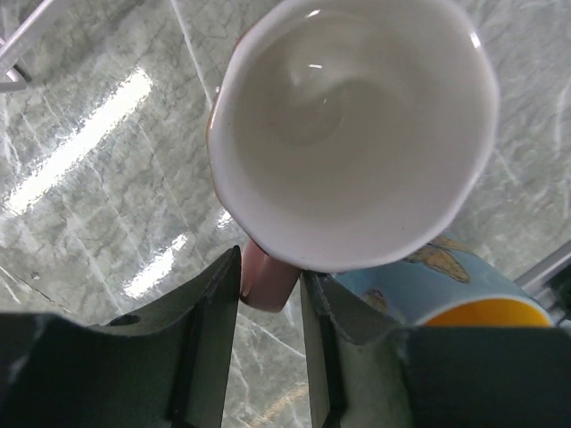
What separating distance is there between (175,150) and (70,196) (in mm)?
67

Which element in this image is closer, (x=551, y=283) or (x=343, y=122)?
(x=343, y=122)

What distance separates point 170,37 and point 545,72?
22.9 cm

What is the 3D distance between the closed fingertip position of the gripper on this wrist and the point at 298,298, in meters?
0.115

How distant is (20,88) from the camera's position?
0.175 m

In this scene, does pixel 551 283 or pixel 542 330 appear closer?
pixel 542 330

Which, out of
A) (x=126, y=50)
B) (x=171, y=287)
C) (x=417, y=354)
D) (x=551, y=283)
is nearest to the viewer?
(x=417, y=354)

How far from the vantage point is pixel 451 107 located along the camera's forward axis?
0.109 meters

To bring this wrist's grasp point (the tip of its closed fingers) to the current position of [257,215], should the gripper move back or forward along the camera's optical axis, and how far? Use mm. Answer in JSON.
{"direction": "back", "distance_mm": 36}

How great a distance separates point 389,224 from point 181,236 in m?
0.144

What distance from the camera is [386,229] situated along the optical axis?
0.119 meters

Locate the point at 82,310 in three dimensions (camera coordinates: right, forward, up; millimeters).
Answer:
(-134, 229, -63)

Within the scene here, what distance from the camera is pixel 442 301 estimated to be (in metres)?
0.128

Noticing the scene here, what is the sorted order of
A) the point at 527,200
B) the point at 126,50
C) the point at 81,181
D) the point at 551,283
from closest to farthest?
the point at 126,50 → the point at 81,181 → the point at 527,200 → the point at 551,283

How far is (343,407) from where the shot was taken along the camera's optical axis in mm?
61

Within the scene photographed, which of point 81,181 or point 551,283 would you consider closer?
point 81,181

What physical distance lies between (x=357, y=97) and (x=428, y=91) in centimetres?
3.0

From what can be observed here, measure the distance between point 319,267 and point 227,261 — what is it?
0.114 ft

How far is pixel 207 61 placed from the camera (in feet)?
0.607

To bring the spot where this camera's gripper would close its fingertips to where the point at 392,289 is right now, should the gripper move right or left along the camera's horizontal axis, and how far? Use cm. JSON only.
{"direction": "right", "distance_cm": 5.1}

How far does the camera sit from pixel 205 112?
0.640 ft

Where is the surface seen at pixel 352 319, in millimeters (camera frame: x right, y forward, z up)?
(15, 77, -23)

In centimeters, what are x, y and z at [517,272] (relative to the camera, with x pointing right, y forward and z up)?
(19.1, 28.3, -4.6)

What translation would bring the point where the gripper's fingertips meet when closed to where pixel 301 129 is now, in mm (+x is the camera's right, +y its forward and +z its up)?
(13, 1, 55)

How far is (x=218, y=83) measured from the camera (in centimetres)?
19.1

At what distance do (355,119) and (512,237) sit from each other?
0.204 m

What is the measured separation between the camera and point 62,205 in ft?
0.659
